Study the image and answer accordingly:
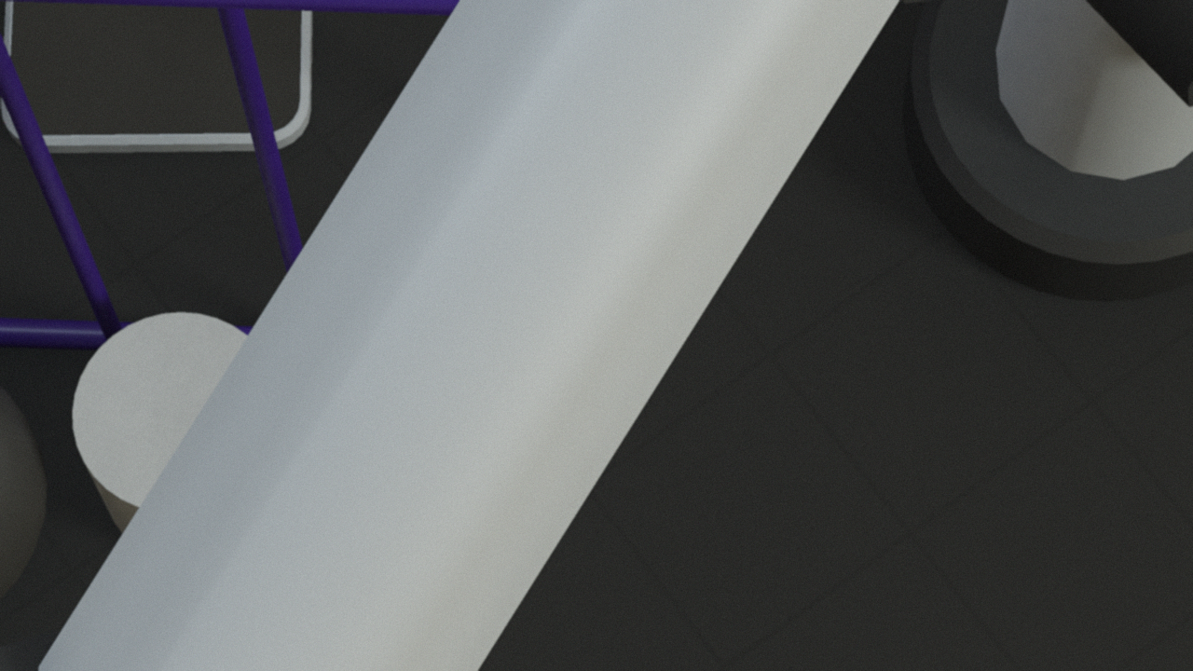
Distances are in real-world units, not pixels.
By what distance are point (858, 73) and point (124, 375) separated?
7.90 inches

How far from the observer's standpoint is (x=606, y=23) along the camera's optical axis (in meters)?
0.511

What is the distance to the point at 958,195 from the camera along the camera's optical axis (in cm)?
85.4

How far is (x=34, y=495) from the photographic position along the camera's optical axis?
821 millimetres

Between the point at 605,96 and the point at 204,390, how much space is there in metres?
0.326

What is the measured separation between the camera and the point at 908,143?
2.886ft

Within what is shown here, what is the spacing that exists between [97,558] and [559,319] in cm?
36.8

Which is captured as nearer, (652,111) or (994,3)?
(652,111)

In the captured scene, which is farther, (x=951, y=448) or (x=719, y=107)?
(x=951, y=448)

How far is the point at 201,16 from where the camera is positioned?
893 millimetres

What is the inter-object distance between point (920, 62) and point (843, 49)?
339mm

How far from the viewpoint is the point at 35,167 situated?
757 millimetres

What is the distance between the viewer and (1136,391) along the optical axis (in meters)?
0.869

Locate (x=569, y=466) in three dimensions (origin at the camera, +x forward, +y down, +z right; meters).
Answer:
(0.521, 0.019, -0.004)

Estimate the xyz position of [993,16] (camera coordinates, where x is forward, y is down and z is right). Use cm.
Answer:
(86.2, -7.6, 9.4)

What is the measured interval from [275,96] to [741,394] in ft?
0.443

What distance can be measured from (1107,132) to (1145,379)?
0.245 ft

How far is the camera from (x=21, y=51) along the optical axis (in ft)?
2.920

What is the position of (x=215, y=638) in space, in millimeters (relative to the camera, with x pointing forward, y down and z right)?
(509, 42, -53)

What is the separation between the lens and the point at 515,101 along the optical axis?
51.2cm

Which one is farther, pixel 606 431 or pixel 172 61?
pixel 172 61
